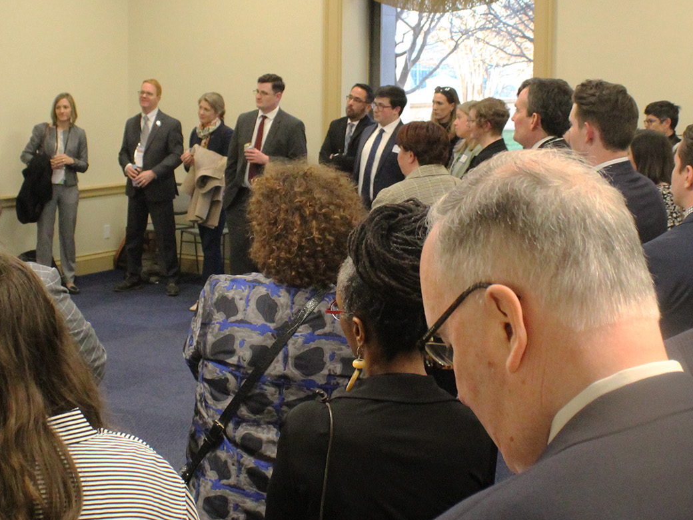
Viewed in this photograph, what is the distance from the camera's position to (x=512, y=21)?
331 inches

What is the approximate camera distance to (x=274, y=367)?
2215 millimetres

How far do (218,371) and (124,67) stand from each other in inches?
306

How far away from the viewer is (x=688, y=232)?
9.40 ft

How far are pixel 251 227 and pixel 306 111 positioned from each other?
654cm

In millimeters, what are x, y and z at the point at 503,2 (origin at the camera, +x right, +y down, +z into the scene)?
(1210, -1987, 8394)

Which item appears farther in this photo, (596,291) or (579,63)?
(579,63)

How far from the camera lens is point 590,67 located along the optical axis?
7.74 metres

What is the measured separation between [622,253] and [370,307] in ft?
2.77

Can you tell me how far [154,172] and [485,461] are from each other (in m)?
7.05

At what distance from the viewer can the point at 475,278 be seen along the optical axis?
0.98 metres

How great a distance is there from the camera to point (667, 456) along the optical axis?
0.85 metres

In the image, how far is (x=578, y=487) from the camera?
82 cm

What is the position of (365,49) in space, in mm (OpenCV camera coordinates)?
(158, -1750, 9075)

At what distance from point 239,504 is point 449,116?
218 inches

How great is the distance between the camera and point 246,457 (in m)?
2.28

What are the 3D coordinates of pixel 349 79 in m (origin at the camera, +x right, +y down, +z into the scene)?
(0.02, -1.47, 8.87)

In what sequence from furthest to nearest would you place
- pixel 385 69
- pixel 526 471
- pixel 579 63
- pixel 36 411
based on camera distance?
pixel 385 69 → pixel 579 63 → pixel 36 411 → pixel 526 471

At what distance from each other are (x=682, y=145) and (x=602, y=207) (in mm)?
2280

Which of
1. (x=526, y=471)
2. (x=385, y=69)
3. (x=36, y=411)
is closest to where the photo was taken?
(x=526, y=471)

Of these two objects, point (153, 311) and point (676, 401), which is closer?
point (676, 401)

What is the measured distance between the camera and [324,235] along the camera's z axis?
2289 millimetres

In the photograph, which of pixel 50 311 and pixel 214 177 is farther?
pixel 214 177
